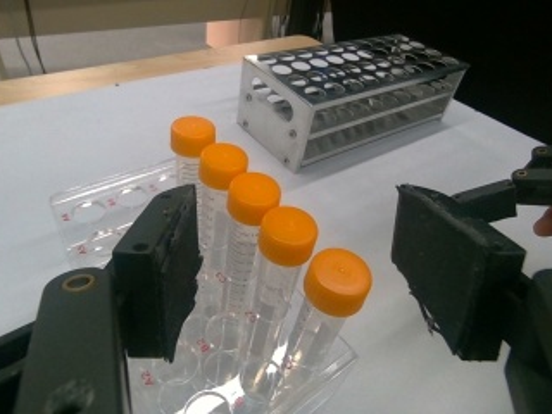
what depth is the spot at pixel [23, 211] at
10.8 inches
what depth is the spot at pixel [78, 92] at
16.1 inches
what depth is the spot at pixel [318, 356] at
6.1 inches
what depth is the spot at pixel [25, 43] at
53.5 inches
what depth is the spot at pixel [485, 152] at
17.1 inches
